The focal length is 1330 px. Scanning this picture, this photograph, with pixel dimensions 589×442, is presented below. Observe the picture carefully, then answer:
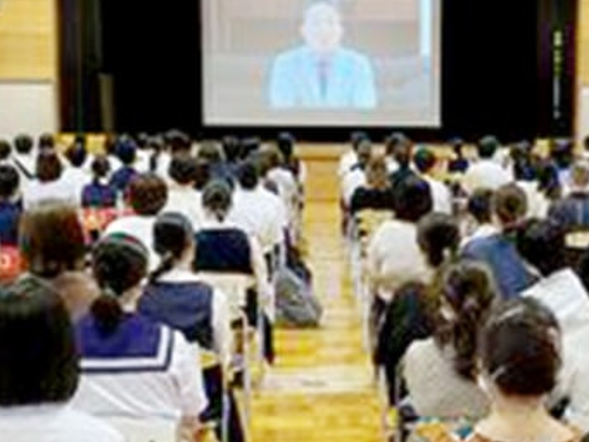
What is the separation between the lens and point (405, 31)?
1961 centimetres

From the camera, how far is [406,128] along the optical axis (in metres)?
19.9

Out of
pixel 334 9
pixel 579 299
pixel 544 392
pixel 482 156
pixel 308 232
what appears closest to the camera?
pixel 544 392

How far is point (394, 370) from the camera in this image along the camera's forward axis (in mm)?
5579

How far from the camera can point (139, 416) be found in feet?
13.7

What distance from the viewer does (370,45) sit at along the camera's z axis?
774 inches

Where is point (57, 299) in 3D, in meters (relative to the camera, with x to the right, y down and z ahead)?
(-0.54, 0.18, 3.04)

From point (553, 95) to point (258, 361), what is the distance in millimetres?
12152

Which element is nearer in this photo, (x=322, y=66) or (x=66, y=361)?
(x=66, y=361)

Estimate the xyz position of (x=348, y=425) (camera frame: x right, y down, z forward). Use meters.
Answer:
(0.30, 1.13, 7.30)

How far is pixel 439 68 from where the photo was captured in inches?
780

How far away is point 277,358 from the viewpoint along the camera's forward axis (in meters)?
9.13

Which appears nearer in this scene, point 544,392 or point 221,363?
point 544,392

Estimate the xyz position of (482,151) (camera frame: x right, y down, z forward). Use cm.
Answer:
(185, -69, 1306)

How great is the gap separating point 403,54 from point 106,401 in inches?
627

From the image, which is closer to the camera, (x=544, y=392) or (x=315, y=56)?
(x=544, y=392)

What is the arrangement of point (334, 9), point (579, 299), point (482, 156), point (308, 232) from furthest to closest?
point (334, 9), point (308, 232), point (482, 156), point (579, 299)

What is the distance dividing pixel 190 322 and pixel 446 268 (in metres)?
1.25

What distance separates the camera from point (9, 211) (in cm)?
846

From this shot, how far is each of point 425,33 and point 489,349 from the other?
17.0 m

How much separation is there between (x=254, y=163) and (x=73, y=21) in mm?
9742

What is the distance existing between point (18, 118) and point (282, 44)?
3.97m

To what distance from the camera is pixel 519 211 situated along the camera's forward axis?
6.86m
